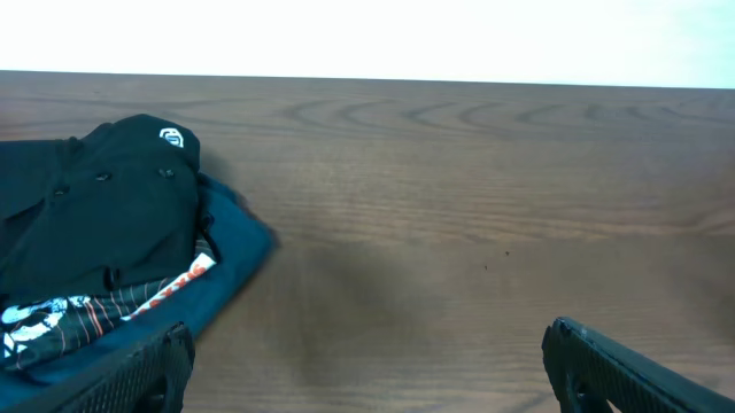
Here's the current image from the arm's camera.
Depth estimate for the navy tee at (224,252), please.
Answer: 35.6 cm
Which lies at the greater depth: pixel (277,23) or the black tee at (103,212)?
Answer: pixel (277,23)
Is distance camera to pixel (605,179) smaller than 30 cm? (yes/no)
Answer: no
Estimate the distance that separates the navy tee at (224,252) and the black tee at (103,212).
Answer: 10.3 cm
